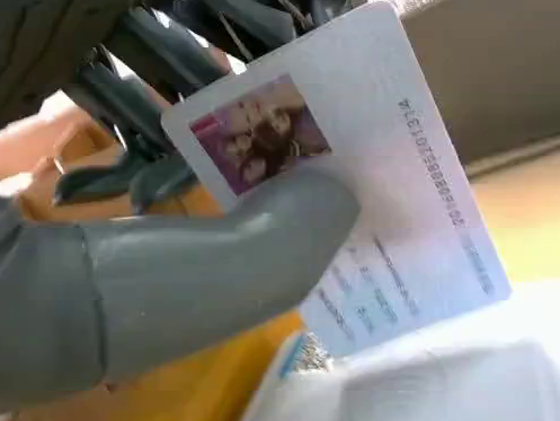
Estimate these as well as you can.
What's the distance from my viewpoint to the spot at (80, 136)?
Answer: Around 258 mm.
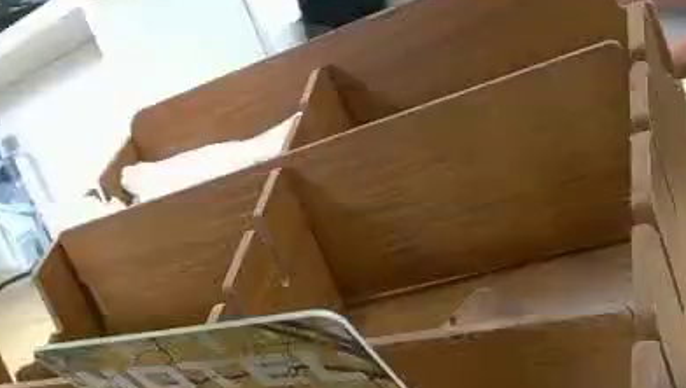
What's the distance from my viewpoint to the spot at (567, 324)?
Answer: Around 143 mm.
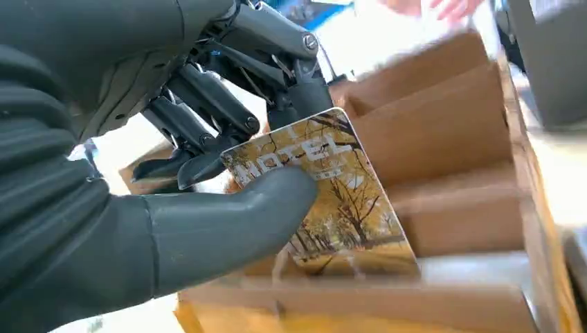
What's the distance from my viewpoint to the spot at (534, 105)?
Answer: Around 330 mm.
